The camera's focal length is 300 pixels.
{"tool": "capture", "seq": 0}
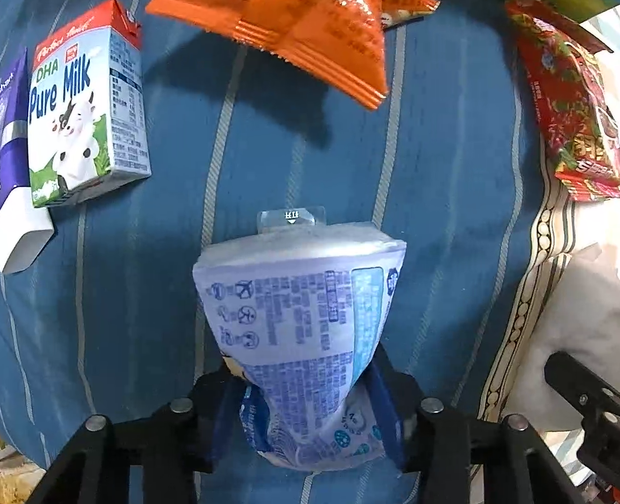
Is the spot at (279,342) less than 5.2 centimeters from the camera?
nope
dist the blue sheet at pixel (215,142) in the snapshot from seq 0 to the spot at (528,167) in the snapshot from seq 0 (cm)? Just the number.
13.3
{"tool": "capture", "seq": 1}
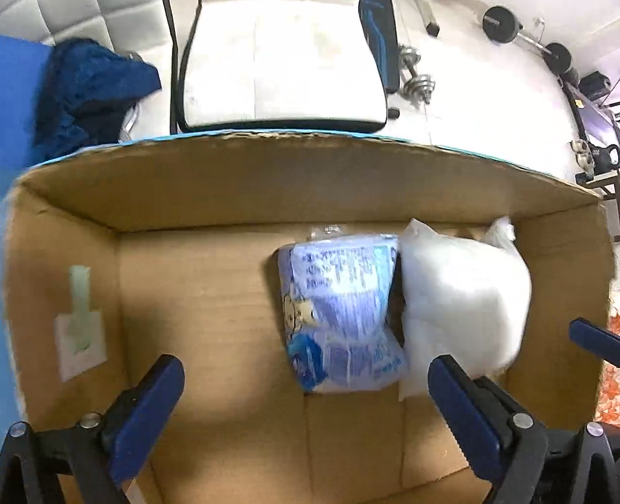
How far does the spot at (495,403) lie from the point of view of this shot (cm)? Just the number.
7.1
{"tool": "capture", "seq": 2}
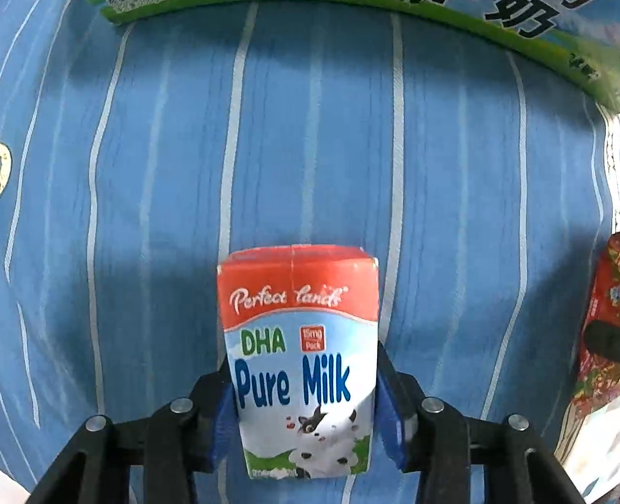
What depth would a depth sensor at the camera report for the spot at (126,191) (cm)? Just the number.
11.0
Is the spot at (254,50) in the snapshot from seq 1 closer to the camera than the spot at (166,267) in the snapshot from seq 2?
nope
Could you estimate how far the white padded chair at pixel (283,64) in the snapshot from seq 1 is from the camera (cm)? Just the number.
58.7
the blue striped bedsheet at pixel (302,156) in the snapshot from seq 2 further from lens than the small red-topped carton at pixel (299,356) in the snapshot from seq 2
yep
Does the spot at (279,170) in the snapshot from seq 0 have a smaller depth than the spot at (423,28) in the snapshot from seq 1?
yep
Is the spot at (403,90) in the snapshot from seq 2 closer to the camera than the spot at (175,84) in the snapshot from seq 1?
yep
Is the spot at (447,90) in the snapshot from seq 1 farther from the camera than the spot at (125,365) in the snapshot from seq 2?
yep
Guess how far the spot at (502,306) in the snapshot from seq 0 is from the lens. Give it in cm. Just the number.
11.4
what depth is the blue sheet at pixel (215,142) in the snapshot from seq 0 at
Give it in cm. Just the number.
10.0
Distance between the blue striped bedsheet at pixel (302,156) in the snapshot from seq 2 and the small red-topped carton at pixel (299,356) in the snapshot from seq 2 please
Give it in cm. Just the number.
7.3
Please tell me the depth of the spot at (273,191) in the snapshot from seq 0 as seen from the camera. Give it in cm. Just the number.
10.3
